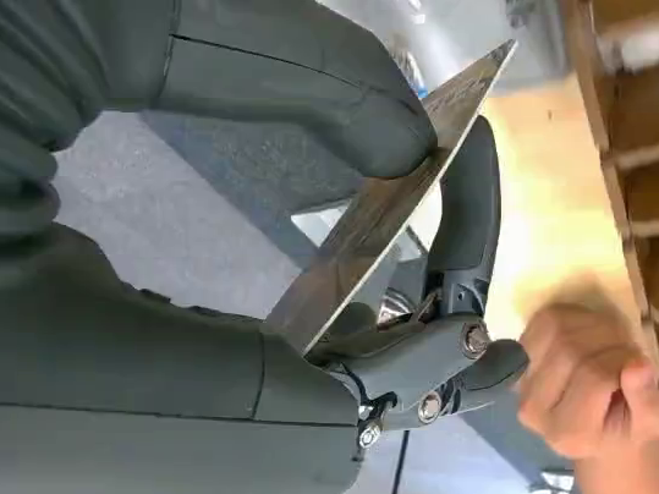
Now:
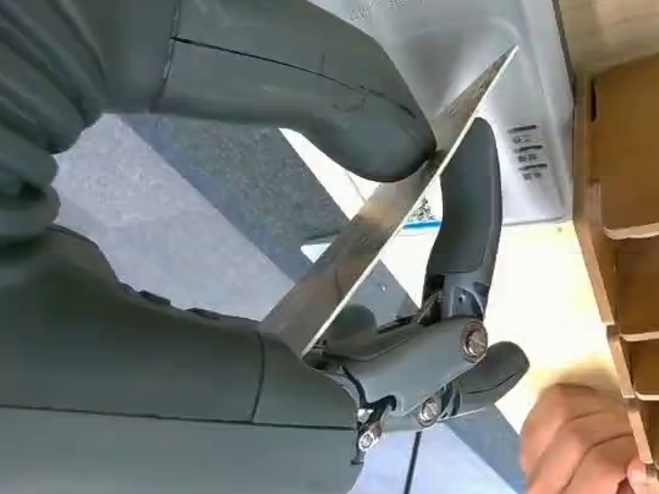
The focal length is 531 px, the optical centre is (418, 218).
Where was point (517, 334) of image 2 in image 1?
[508, 243]
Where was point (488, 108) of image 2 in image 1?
out of view
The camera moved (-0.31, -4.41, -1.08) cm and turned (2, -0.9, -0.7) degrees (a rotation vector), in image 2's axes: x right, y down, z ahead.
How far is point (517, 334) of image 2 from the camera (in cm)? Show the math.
Same point in image 1: (508, 243)
Lens distortion: small
Corrected for the turn = (508, 243) rotated by (-2, 0.9, 0.7) degrees = (516, 263)
Shift in y = 263 - 334 = -71 px
Pixels from centre = 263 - 218 = 45 px
Depth = (focal length * move down - pixels from centre * move ahead) / shift = (531 * (-4.41) - 45 * (-1.08)) / (-71) = (-2341.71 - (-48.6)) / (-71) = -2293.11 / (-71) = 32.3 cm
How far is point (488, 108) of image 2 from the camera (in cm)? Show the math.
Same point in image 1: out of view, so can't triangulate
Estimated depth ≈ 17.0 cm
